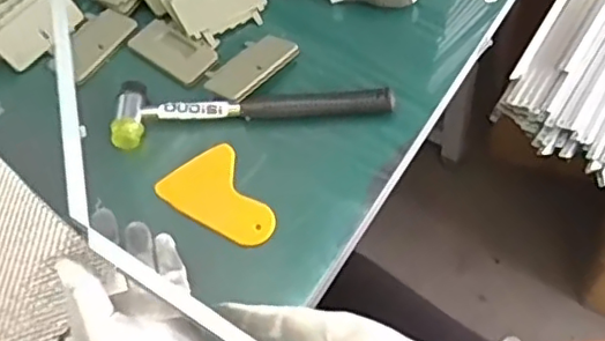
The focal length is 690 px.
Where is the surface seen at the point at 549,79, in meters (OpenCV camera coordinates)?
(0.287, -0.106, 0.780)

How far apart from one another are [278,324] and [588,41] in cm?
55.3

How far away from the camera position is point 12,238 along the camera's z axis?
0.490 meters

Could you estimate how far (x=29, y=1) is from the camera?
666 mm

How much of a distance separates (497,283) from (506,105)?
58.5cm

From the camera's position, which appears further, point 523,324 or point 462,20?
point 523,324

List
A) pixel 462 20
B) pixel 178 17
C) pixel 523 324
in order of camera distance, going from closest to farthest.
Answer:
1. pixel 178 17
2. pixel 462 20
3. pixel 523 324

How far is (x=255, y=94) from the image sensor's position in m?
0.602

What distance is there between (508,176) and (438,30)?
657mm

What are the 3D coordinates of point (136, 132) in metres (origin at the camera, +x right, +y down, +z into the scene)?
(-0.142, -0.033, 0.595)

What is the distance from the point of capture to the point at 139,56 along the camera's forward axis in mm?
657

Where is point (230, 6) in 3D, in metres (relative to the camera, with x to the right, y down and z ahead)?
(-0.070, -0.159, 0.662)

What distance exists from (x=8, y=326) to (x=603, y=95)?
25.50 inches

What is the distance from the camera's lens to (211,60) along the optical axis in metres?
0.646

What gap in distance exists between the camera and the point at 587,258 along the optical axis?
4.320ft

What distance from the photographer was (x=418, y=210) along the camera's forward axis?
1.351 m

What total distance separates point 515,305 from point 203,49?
2.810 ft

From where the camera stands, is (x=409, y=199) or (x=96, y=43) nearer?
(x=96, y=43)

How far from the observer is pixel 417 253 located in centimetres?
132.6

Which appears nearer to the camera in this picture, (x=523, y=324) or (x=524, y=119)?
(x=524, y=119)

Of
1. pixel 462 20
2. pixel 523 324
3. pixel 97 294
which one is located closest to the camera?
pixel 97 294

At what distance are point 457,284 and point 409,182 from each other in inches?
8.67

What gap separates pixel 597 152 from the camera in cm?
75.2
